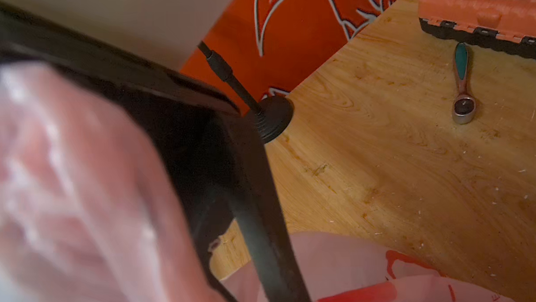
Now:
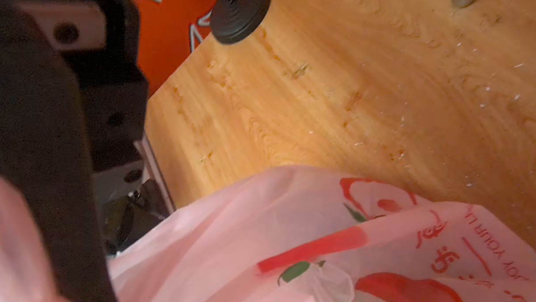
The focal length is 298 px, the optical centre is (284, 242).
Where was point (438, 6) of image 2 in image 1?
[441, 123]
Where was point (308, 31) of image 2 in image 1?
[326, 138]
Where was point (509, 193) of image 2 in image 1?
[535, 284]
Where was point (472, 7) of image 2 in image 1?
[471, 124]
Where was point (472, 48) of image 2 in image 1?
[476, 155]
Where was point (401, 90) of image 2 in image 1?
[415, 188]
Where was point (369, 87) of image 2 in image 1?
[385, 184]
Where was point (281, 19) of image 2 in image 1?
[302, 128]
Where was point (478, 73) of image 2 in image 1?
[486, 176]
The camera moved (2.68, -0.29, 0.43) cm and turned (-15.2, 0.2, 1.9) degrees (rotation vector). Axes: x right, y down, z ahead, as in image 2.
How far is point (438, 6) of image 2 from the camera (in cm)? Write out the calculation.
In image 1: (441, 123)
Lens distortion: small, but non-square pixels can throw off triangulation
Estimated depth ≈ 34.9 cm
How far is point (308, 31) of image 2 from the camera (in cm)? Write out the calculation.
In image 1: (326, 138)
Lens distortion: small, but non-square pixels can throw off triangulation
Estimated depth ≈ 42.9 cm
